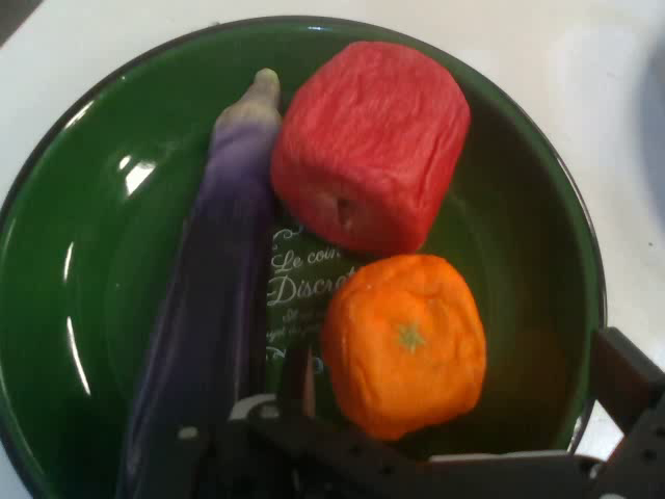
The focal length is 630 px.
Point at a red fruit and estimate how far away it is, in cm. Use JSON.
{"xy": [369, 141], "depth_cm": 20.8}
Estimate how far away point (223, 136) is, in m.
0.250
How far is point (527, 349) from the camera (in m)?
0.238
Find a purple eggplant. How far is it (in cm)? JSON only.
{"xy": [208, 312], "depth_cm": 20.9}
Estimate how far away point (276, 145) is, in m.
0.219
